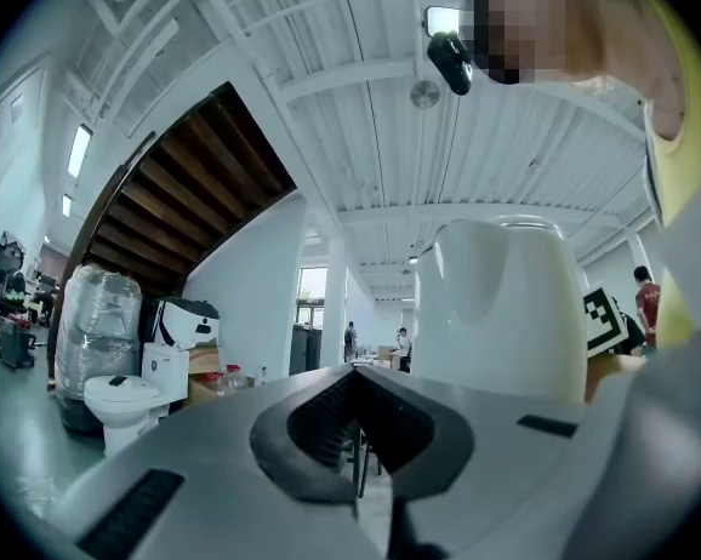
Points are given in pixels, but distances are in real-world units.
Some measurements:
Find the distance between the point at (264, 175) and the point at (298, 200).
Roughly 0.51 m in a straight line.
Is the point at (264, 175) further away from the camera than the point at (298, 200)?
No.
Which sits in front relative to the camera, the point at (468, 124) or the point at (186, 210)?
The point at (468, 124) is closest.
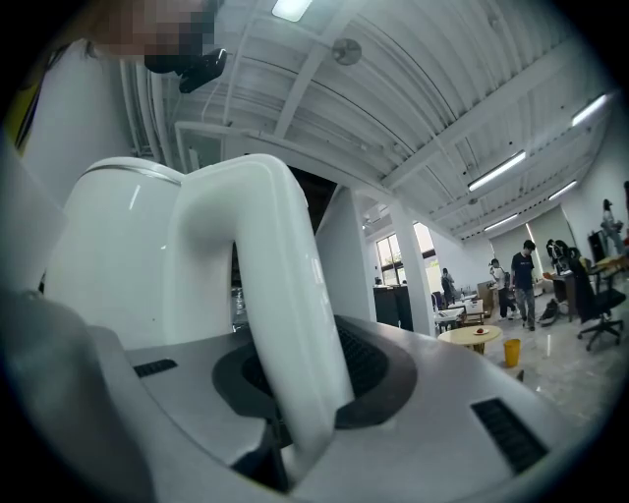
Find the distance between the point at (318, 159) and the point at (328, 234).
Roughly 1.13 m in a straight line.
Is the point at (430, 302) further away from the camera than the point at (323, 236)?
No.
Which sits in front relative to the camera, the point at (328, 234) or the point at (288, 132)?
The point at (288, 132) is closest.
